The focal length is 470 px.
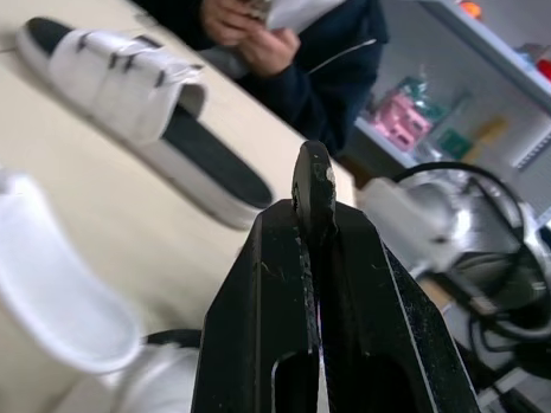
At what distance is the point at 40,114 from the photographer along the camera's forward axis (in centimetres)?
34.3

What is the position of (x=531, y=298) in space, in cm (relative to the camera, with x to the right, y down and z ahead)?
(17.4, 6.3, 32.4)

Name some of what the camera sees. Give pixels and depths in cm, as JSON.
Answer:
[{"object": "person", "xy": [327, 58], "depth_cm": 93.9}]

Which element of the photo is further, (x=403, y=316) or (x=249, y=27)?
(x=249, y=27)

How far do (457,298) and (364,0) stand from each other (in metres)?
0.78

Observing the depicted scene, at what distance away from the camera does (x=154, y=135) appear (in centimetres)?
38.2

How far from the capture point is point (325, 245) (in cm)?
8.0

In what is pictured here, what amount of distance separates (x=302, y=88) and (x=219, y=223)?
554mm

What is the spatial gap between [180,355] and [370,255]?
0.433 feet

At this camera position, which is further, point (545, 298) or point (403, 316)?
point (545, 298)

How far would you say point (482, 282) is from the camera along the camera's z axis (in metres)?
0.32

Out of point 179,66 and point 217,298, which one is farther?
point 179,66

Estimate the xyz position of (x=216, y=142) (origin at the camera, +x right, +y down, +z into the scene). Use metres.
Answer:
(-0.057, -0.061, 0.445)

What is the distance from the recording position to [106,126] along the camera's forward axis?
1.262ft

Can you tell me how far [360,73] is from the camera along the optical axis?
3.124ft

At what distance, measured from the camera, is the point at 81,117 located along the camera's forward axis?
37.4 centimetres

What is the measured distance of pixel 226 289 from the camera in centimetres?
7.0

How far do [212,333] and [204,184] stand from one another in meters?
0.33
